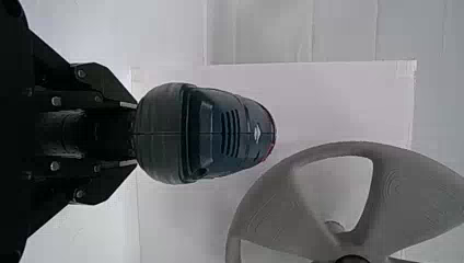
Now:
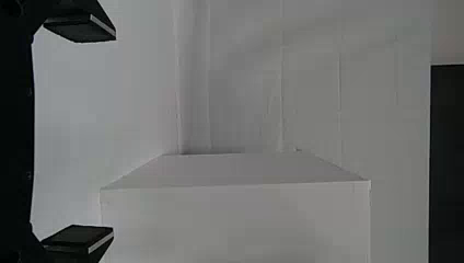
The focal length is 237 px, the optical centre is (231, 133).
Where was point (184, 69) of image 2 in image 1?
[212, 15]
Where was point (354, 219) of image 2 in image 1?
[394, 103]
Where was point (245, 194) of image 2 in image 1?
[276, 73]
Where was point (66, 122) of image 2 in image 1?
out of view
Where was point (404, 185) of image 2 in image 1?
[444, 143]
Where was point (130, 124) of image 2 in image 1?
[160, 30]
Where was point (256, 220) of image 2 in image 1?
[287, 101]
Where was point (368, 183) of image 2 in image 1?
[413, 62]
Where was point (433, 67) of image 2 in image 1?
out of view
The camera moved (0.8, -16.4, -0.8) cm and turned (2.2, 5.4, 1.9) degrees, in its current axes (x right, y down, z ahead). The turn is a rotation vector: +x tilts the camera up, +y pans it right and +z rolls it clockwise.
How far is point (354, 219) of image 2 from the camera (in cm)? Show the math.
Match in image 1: (394, 103)
Lens distortion: small
Corrected for the turn = (394, 103) rotated by (-2.2, -5.4, -1.9) degrees = (362, 109)
Parallax in y = 109 - 219 = -110 px
Pixels from centre = 109 - 133 = -24 px
Depth = (focal length * move down - pixels from centre * move ahead) / parallax = (237 * (-16.4) - (-24) * (-0.8)) / (-110) = (-3886.8 - 19.2) / (-110) = -3906 / (-110) = 35.5 cm
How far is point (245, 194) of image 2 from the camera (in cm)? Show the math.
Match in image 1: (276, 73)
Lens distortion: small
Corrected for the turn = (276, 73) rotated by (-2.2, -5.4, -1.9) degrees = (251, 82)
Parallax in y = 82 - 194 = -112 px
Pixels from centre = 82 - 133 = -51 px
Depth = (focal length * move down - pixels from centre * move ahead) / parallax = (237 * (-16.4) - (-51) * (-0.8)) / (-112) = (-3886.8 - 40.8) / (-112) = -3927.6 / (-112) = 35.1 cm
